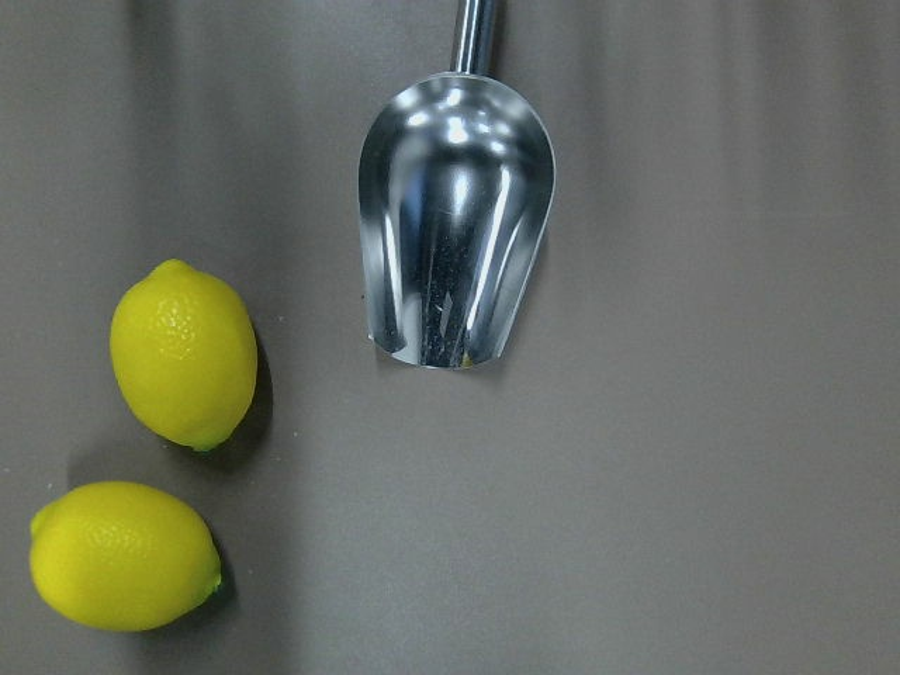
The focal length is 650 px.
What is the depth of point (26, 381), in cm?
35.3
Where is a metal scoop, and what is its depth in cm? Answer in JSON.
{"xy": [457, 169], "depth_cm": 32.4}
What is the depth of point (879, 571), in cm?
38.1
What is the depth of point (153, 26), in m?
0.35
